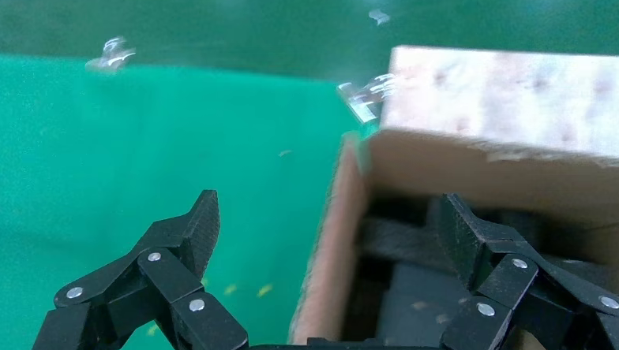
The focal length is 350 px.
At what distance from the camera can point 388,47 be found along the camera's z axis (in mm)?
535

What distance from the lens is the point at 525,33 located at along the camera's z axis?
0.482m

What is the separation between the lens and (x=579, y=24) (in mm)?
466

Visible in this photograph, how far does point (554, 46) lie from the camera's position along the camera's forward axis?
469mm

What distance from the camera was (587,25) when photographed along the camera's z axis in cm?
46.3
